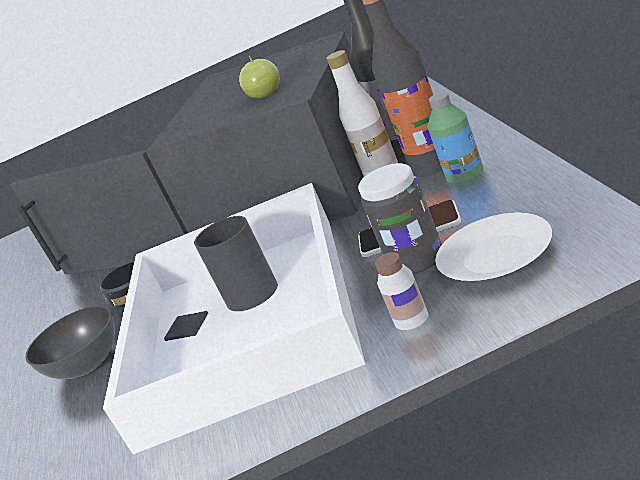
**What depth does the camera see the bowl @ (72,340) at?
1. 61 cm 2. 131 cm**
2. 131 cm

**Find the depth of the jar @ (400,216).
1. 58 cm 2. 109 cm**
2. 109 cm

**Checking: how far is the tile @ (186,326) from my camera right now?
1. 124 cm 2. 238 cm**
1. 124 cm

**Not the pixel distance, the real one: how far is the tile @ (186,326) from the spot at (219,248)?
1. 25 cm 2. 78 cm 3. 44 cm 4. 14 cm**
4. 14 cm

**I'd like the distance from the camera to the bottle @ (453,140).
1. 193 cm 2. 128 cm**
2. 128 cm

